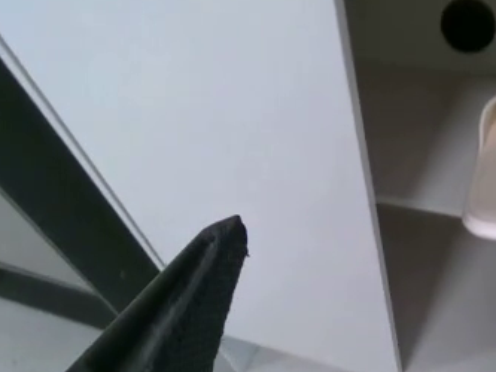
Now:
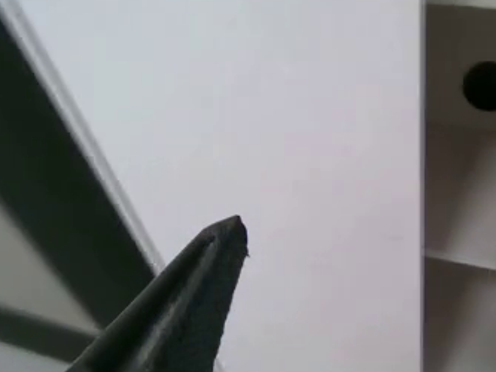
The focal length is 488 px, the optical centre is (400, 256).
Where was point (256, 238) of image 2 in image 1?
[207, 186]
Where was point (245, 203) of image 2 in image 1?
[189, 148]
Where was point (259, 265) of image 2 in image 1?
[216, 214]
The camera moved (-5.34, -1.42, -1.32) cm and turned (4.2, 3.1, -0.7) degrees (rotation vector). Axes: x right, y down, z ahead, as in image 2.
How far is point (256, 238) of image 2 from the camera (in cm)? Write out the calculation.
Same point in image 1: (207, 186)
Lens distortion: small
With the camera's turn undone = (207, 186) rotated by (-4.2, -3.1, 0.7) degrees = (178, 218)
Shift in x = 178 − 256 = -78 px
Pixels from centre = 178 − 400 = -222 px
Depth = (focal length × move right − pixels from centre × move ahead) / shift = (488 × (-5.34) − (-222) × (-1.32)) / (-78) = (-2605.92 − 293.04) / (-78) = -2898.96 / (-78) = 37.2 cm
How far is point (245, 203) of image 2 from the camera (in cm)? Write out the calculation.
Same point in image 1: (189, 148)
Lens distortion: small
With the camera's turn undone = (189, 148) rotated by (-4.2, -3.1, 0.7) degrees = (161, 180)
Shift in x = 161 − 245 = -84 px
Pixels from centre = 161 − 400 = -239 px
Depth = (focal length × move right − pixels from centre × move ahead) / shift = (488 × (-5.34) − (-239) × (-1.32)) / (-84) = (-2605.92 − 315.48) / (-84) = -2921.4 / (-84) = 34.8 cm
